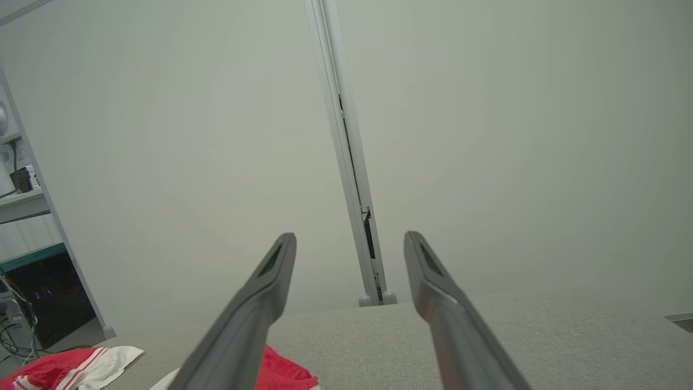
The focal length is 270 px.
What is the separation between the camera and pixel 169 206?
760mm

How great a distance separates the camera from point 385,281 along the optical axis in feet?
2.458

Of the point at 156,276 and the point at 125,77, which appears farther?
the point at 156,276

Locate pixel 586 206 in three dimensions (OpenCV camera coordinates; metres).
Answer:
(0.600, 0.035, 0.630)

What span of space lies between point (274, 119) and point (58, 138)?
66.5 centimetres

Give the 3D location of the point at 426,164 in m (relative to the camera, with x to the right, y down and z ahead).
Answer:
(0.211, -0.069, 0.667)

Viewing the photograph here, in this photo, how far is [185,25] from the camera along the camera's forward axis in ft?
2.044

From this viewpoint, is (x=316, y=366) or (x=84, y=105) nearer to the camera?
(x=316, y=366)

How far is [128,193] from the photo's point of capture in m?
0.764

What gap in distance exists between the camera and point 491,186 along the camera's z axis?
0.654m

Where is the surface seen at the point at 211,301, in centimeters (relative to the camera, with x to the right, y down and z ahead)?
(-40.7, 33.9, 81.2)

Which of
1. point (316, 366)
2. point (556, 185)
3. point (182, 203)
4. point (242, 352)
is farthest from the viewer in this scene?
point (182, 203)

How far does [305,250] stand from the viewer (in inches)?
29.31

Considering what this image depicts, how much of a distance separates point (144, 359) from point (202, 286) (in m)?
0.370

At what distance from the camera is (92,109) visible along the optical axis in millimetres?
714

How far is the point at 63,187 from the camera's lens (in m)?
0.784

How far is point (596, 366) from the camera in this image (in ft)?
0.858

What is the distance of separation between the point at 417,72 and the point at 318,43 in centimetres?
24.1

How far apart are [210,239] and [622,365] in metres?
0.854

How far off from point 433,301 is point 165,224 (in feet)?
2.929

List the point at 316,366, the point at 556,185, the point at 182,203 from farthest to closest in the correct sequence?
the point at 182,203
the point at 556,185
the point at 316,366

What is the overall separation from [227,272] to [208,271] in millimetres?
60

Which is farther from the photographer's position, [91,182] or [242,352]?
[91,182]
